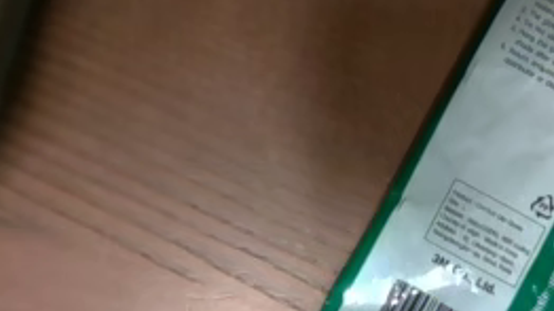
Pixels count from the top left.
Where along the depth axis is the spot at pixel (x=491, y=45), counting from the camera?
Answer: 21.8 cm
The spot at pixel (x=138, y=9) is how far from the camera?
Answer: 24.1 cm
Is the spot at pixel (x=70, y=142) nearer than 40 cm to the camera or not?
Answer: Yes
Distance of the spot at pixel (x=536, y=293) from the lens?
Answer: 21.3 cm
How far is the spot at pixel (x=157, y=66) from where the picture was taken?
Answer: 24.1 cm
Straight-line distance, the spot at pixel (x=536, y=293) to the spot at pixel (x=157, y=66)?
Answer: 14.6 cm
